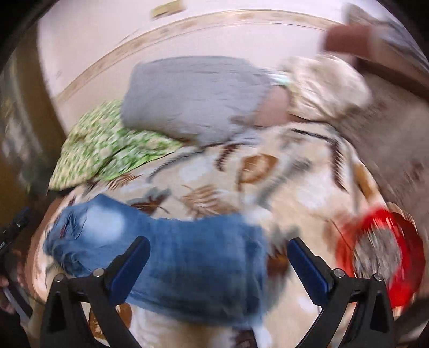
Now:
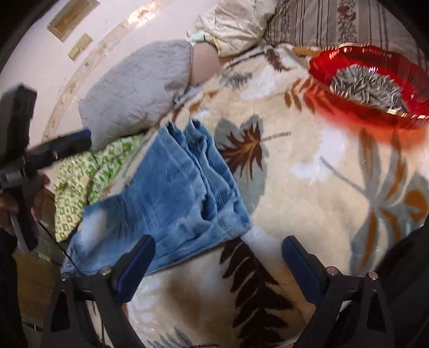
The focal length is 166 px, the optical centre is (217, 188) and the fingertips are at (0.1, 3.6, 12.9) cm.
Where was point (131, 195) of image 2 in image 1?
[165, 233]
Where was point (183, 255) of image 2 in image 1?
[205, 313]
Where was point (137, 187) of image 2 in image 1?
[176, 235]
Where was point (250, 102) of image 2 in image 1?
[298, 206]
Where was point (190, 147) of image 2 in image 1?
[244, 247]
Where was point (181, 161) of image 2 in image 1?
[234, 256]
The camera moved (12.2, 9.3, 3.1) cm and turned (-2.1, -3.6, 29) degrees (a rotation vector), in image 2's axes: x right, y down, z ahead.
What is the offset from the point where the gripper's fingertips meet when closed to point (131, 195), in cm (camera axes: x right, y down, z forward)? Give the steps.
In image 1: (165, 233)
Lens distortion: too large to triangulate
Estimated depth ≈ 26.2 cm
Right of the camera ≈ -15.0 cm
Down from the camera ≈ 1.2 cm
From the fingertips = (right, down, depth) - fingertips = (-15.0, 1.2, 26.2) - (0.1, 3.6, 12.9) = (-15.1, -2.4, 13.3) cm
Between the fingers? no
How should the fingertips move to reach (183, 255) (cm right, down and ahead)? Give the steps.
In image 1: (205, 313)
Lens distortion: too large to triangulate
Estimated depth ≈ 15.3 cm
Right of the camera ≈ -3.4 cm
Down from the camera ≈ 6.6 cm
From the fingertips = (right, down, depth) - fingertips = (-3.4, 6.6, 15.3) - (0.1, 3.6, 12.9) = (-3.5, 3.0, 2.4) cm
Between the fingers? no
